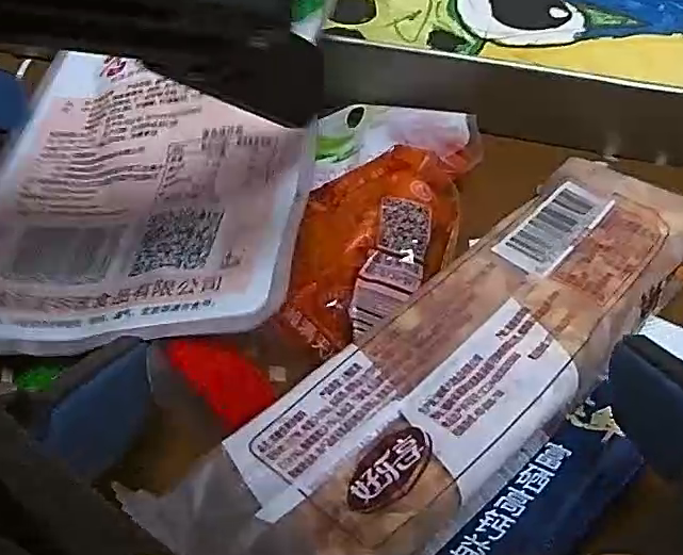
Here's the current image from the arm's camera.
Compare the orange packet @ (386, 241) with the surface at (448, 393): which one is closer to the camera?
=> the surface at (448, 393)
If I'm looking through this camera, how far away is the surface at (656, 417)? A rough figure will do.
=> approximately 114mm
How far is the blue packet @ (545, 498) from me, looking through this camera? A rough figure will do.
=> approximately 159mm
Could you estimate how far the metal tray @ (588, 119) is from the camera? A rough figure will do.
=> approximately 230mm
